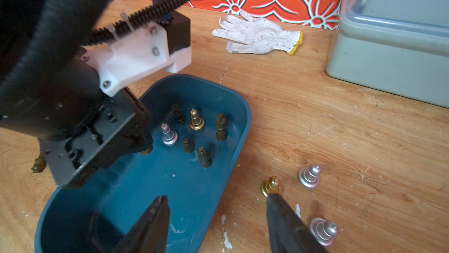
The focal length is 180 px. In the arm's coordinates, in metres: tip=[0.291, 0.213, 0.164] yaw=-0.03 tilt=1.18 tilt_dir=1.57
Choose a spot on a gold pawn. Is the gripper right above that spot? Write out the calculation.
Gold pawn: pixel (271, 185)
Spot straight below the gripper: (228, 238)
Gap right in the picture ≈ 0.053 m
Gap up in the picture ≈ 0.044 m
Picture right, in the arm's axes = (cos(yaw), sin(yaw)) = (cos(-0.03), sin(-0.03)) = (1.000, -0.030)
Picture up, in the arm's axes = (-sin(yaw), cos(yaw)) = (0.030, 1.000)
Move = gap right × picture right + gap up × picture up = 0.053 × (1.000, -0.030) + 0.044 × (0.030, 1.000) = (0.054, 0.042) m
New position = tip + move = (0.291, 0.213) + (0.054, 0.042) = (0.345, 0.255) m
Length of the move = √(0.054² + 0.042²) = 0.068 m
Lined up (within 0.02 m)? 0.068 ≥ 0.02, so no
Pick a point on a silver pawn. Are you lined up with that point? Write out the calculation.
Silver pawn: pixel (169, 139)
Spot straight below the gripper: (228, 238)
Gap right in the picture ≈ -0.089 m
Gap up in the picture ≈ 0.118 m
Picture right, in the arm's axes = (cos(yaw), sin(yaw)) = (cos(-0.03), sin(-0.03)) = (1.000, -0.030)
Picture up, in the arm's axes = (-sin(yaw), cos(yaw)) = (0.030, 1.000)
Move = gap right × picture right + gap up × picture up = -0.089 × (1.000, -0.030) + 0.118 × (0.030, 1.000) = (-0.085, 0.121) m
New position = tip + move = (0.291, 0.213) + (-0.085, 0.121) = (0.206, 0.334) m
Length of the move = √((-0.085)² + 0.121²) = 0.148 m
Lined up (within 0.02 m)? 0.148 ≥ 0.02, so no
